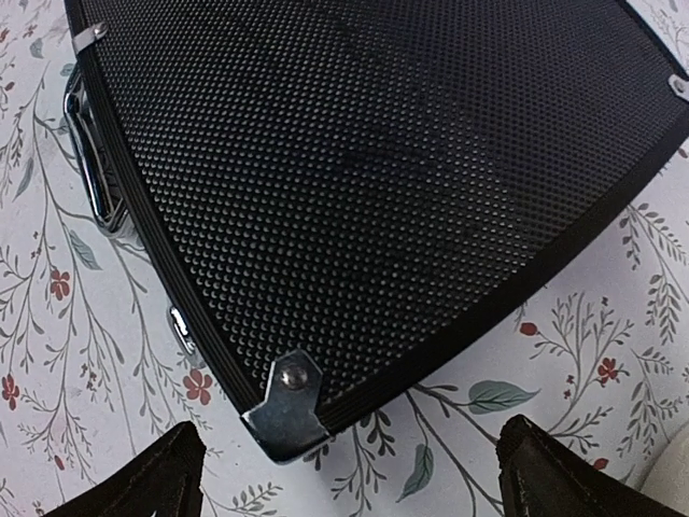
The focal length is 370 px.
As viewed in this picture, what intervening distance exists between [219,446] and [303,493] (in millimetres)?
39

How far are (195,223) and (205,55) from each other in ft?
0.167

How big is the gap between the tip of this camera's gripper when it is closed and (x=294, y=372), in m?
0.036

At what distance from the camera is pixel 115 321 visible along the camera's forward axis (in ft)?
0.453

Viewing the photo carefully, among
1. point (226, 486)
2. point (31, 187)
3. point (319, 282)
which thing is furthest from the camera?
point (31, 187)

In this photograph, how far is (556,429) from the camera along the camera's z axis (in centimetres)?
13.2

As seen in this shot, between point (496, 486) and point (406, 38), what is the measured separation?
0.172 metres

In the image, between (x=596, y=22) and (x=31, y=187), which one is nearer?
(x=596, y=22)

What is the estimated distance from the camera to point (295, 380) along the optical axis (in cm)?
7.4

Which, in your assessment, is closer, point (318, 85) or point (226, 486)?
point (318, 85)

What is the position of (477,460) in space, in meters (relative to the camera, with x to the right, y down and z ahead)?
(0.055, 0.085, 0.130)

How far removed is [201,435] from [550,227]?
14.6 centimetres

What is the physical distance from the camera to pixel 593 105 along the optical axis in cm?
8.9

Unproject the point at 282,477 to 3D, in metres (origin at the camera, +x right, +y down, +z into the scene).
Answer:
(-0.026, 0.090, 0.129)

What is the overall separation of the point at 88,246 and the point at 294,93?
0.127 m

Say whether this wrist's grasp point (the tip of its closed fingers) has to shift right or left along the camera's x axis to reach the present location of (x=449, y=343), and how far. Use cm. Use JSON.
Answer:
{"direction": "right", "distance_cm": 2.1}

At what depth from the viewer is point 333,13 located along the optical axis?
0.092m

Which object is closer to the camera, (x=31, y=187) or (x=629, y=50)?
(x=629, y=50)

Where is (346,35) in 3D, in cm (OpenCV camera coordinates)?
(0.0, -6.2, 9.1)

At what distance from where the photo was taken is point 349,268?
0.262ft

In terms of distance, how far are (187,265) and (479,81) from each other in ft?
0.293

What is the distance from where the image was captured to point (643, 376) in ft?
0.443

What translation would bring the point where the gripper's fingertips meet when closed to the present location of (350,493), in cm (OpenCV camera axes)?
(0.0, 4.4, 3.5)

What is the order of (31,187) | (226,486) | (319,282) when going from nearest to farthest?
(319,282) → (226,486) → (31,187)

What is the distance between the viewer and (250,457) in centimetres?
13.0

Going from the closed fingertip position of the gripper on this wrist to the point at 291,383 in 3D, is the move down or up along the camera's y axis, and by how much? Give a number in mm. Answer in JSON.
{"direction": "up", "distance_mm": 25}

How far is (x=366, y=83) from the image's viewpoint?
88mm
